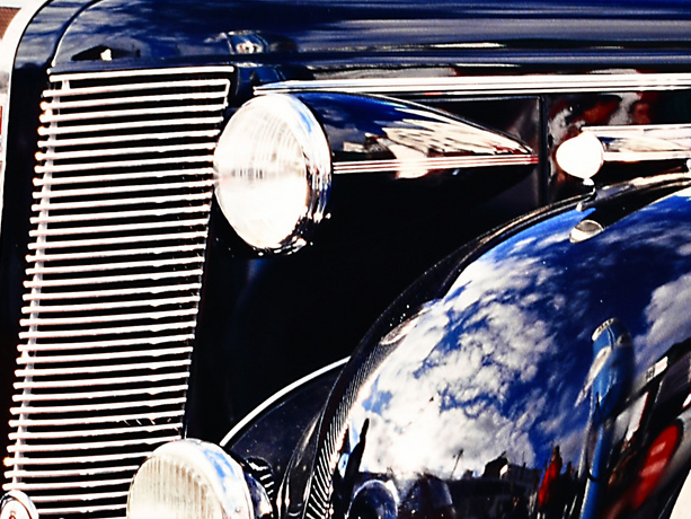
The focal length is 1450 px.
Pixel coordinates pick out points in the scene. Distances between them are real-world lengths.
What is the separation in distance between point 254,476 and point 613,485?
520 millimetres

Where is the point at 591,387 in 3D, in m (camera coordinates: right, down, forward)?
(0.30, 0.16, 1.78)

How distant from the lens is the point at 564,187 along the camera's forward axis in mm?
2517

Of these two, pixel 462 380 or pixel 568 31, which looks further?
pixel 568 31

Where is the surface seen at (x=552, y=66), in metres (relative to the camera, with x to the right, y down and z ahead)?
(0.36, -0.34, 2.55)

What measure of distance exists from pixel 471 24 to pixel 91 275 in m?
0.78

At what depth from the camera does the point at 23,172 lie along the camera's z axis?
2.32 meters

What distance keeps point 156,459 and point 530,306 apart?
1.72ft

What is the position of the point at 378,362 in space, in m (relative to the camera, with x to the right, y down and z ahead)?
(0.04, 0.14, 1.96)

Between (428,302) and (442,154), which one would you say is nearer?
(428,302)

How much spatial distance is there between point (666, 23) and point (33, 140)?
1.17 m

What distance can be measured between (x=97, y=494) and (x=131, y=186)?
0.46m

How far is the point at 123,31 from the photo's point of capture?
2287 mm

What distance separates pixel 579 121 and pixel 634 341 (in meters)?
0.81

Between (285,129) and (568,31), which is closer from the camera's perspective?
(285,129)

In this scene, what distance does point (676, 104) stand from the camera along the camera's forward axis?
8.73 feet

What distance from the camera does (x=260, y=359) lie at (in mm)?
2284

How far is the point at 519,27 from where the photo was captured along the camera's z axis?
8.43 feet

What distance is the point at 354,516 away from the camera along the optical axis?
6.02 feet

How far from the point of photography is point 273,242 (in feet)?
7.09

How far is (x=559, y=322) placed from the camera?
1850 millimetres
